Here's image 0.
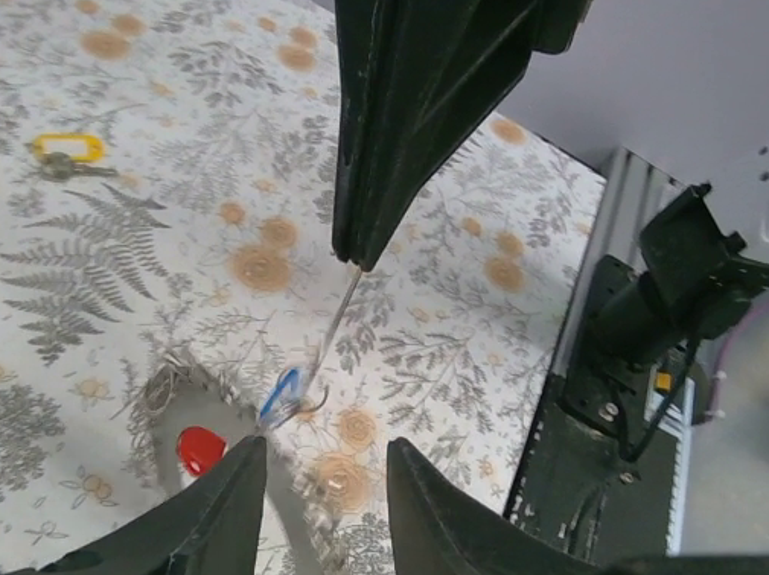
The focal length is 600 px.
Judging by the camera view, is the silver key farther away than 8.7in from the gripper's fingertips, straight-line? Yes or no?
Yes

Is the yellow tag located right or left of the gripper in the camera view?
Left

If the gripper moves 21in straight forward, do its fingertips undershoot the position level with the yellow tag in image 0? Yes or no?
No

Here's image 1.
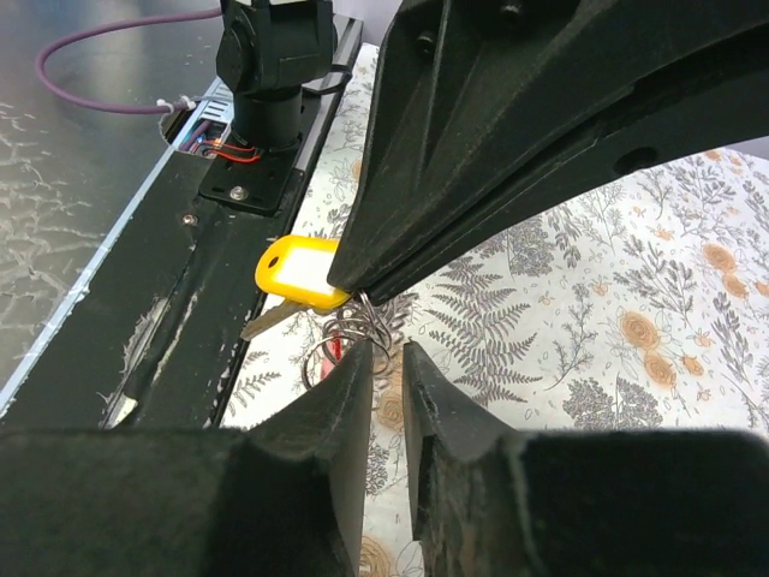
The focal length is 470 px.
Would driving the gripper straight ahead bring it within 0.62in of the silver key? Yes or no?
No

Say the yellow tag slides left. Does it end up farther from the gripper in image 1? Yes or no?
Yes

